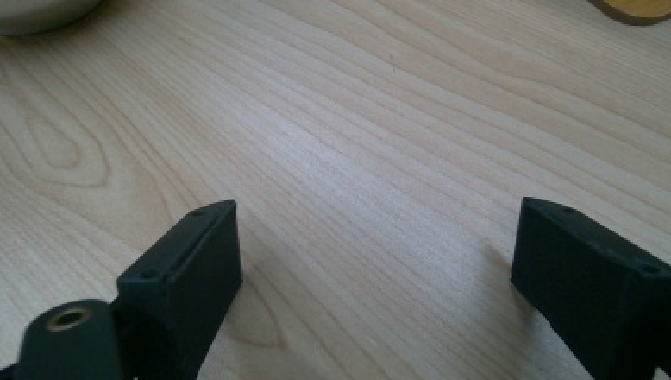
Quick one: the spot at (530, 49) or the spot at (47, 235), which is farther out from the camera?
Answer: The spot at (530, 49).
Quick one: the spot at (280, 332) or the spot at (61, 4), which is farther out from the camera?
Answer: The spot at (61, 4).
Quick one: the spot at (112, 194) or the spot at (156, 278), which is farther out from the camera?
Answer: The spot at (112, 194).
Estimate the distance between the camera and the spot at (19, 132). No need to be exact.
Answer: About 13 cm.
